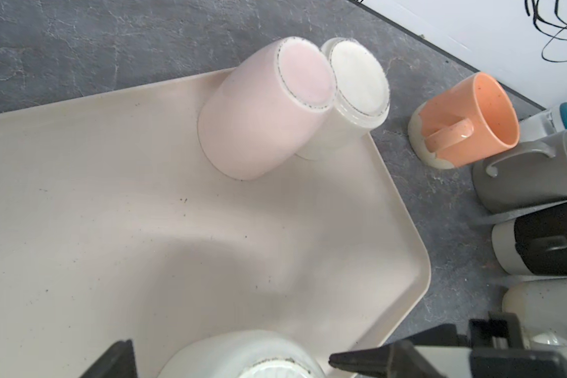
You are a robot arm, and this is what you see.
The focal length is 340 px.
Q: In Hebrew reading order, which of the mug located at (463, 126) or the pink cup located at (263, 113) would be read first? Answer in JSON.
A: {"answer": "the mug"}
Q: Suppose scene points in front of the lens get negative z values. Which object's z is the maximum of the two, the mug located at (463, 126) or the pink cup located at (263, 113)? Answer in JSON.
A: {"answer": "the pink cup"}
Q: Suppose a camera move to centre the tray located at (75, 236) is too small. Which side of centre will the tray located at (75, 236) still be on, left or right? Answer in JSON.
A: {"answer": "left"}
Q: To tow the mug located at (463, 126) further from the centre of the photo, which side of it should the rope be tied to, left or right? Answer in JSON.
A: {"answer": "right"}
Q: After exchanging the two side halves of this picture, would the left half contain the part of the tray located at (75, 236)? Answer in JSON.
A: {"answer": "no"}
